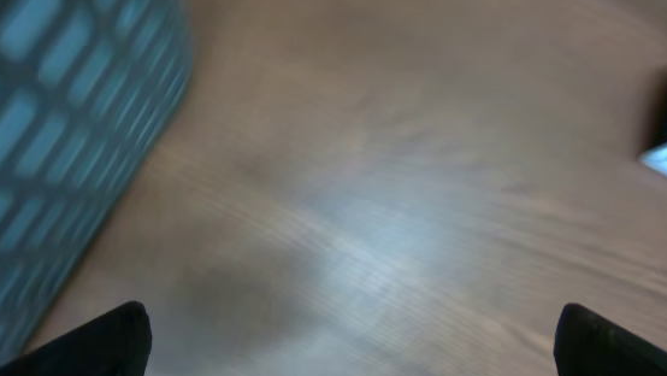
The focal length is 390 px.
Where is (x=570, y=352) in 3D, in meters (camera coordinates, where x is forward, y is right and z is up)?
(0.081, 0.050, -0.035)

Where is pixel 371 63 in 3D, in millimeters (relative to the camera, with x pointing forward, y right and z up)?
(357, 35, 114)

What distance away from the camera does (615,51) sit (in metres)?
0.395

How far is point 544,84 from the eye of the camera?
0.379m

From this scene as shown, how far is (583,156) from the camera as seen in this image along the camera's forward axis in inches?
14.80

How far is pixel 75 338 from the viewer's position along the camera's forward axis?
0.076 m

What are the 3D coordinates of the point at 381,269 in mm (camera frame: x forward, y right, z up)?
(337, 41, -70)

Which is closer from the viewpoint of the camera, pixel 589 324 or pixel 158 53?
pixel 589 324

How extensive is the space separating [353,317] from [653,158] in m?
0.344

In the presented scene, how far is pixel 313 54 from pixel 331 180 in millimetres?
114

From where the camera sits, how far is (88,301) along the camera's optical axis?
306mm

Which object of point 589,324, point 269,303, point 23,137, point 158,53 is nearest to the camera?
point 589,324

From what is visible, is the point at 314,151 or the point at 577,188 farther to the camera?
the point at 577,188

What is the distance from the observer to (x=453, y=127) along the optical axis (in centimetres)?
36.1

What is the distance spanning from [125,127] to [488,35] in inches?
12.99

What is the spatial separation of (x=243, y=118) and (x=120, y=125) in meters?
0.125

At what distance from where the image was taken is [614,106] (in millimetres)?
387

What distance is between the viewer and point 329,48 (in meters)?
0.354

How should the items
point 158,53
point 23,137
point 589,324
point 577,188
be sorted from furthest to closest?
point 577,188 → point 158,53 → point 23,137 → point 589,324

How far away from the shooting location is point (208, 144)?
33.0 centimetres

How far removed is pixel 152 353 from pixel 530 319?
0.324 meters

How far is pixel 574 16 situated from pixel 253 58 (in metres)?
0.331

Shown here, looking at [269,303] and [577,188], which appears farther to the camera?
[577,188]
